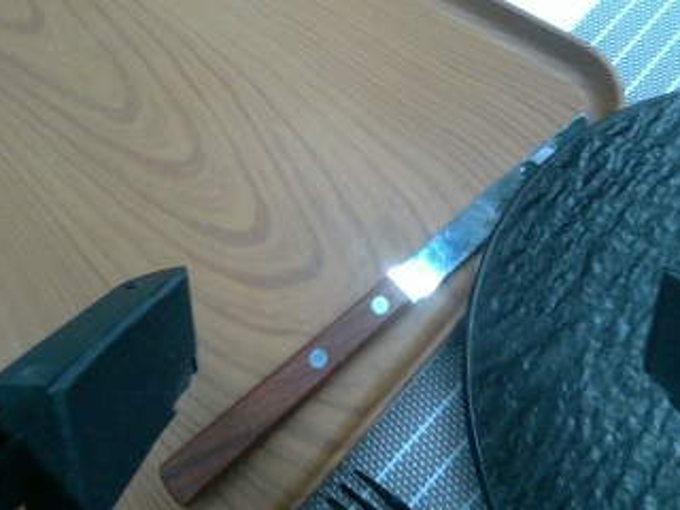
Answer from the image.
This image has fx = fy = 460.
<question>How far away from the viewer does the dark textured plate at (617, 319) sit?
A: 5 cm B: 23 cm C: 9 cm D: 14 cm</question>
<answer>D</answer>
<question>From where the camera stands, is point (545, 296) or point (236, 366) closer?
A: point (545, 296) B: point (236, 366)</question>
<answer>A</answer>
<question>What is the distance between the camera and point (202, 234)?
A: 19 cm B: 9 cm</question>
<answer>A</answer>
